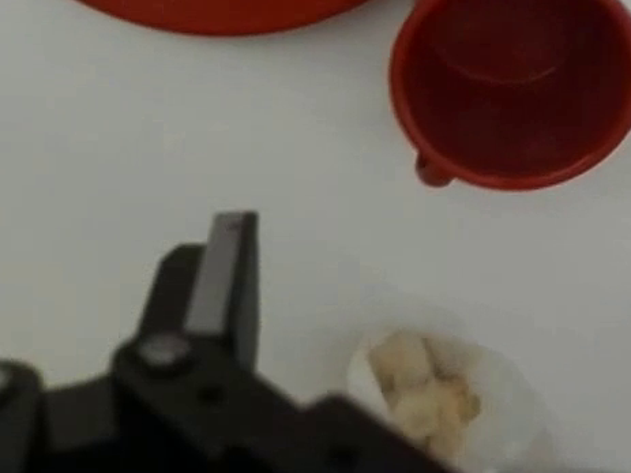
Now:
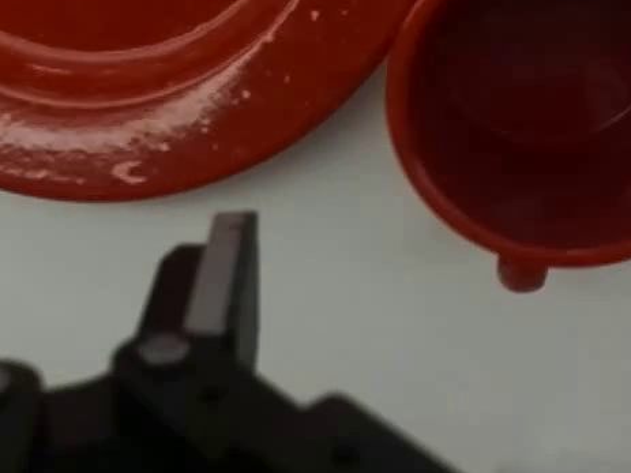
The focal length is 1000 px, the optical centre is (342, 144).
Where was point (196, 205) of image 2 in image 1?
[211, 49]
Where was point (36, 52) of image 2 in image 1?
out of view
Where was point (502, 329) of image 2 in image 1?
[401, 200]
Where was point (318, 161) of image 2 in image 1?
[309, 42]
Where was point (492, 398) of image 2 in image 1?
[376, 246]
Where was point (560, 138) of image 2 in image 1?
[493, 83]
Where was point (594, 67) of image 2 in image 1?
[535, 42]
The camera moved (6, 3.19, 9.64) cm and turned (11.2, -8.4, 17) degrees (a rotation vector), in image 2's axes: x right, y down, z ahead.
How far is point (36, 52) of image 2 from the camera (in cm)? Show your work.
In image 1: out of view, so can't triangulate
Depth ≈ 35.5 cm
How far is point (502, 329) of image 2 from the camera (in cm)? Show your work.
In image 1: (401, 200)
Lens distortion: small
With the camera's turn undone = (401, 200) rotated by (-11.2, 8.4, -17) degrees = (597, 358)
Disparity in x = 597 − 502 = 95 px
Pixels from centre = 597 − 342 = 255 px
Depth = (focal length × move right − pixels from centre × move ahead) / disparity = (1000 × 6 − 255 × 9.64) / 95 = (6000 − 2458.2) / 95 = 3541.8 / 95 = 37.3 cm
